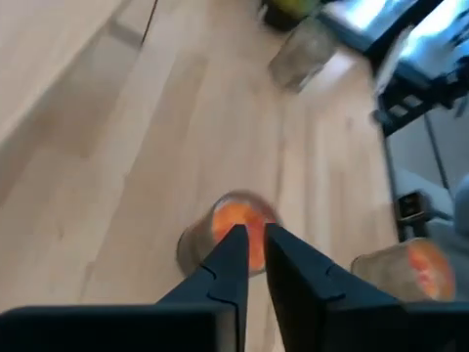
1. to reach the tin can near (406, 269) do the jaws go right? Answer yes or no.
Yes.
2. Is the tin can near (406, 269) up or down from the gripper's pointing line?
Down.
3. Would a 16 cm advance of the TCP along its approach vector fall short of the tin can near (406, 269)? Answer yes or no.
Yes.
